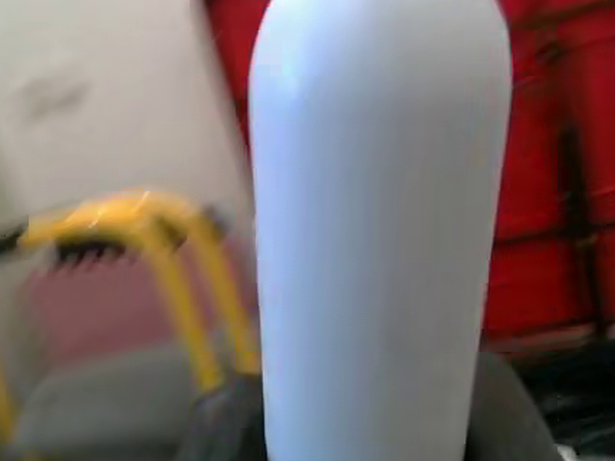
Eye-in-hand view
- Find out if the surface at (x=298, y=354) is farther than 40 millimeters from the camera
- yes
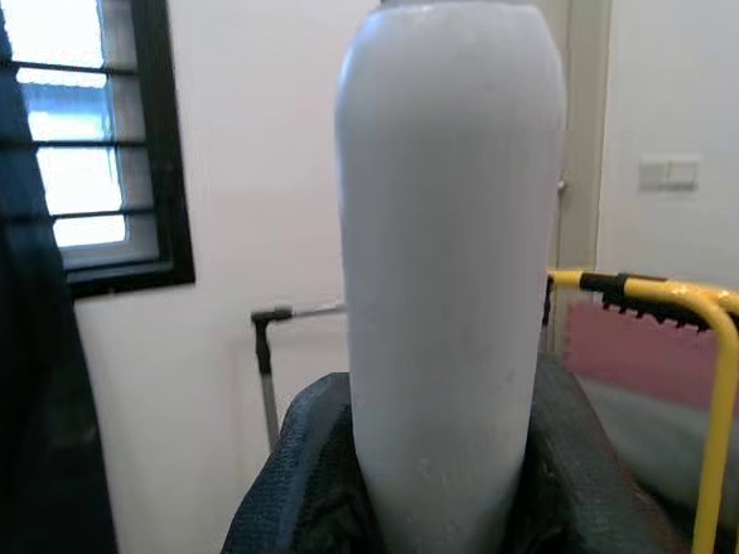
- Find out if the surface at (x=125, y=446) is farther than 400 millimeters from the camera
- yes
